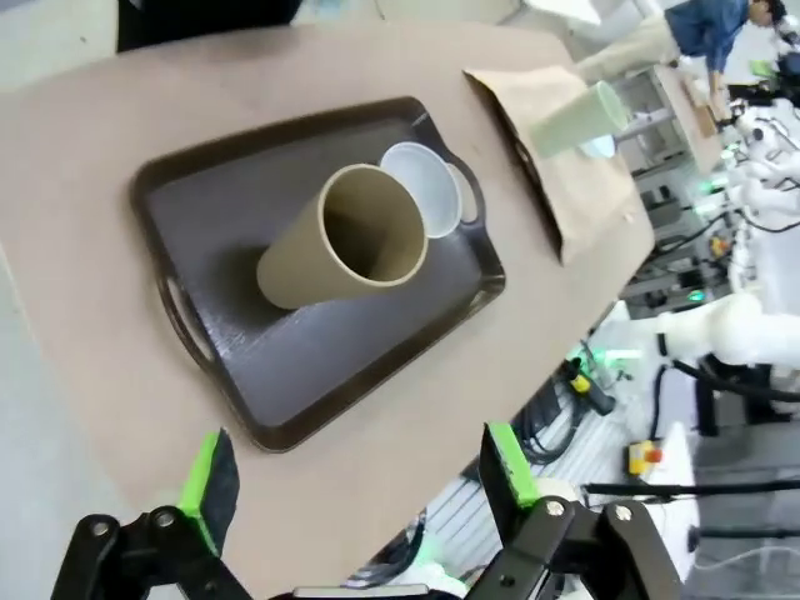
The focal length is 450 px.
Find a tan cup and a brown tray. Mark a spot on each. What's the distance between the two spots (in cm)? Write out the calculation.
Tan cup: at (356, 243), depth ≈ 38.1 cm
Brown tray: at (213, 203), depth ≈ 40.0 cm
Difference across the image ≈ 14.6 cm
Depth difference = 40.0 - 38.1 = 1.9 cm
Distance = √(difference across the image² + depth difference²) = √(14.6² + 1.9²) = 14.7 cm
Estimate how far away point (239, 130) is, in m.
0.429
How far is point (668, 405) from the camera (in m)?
2.153
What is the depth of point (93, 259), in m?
0.327
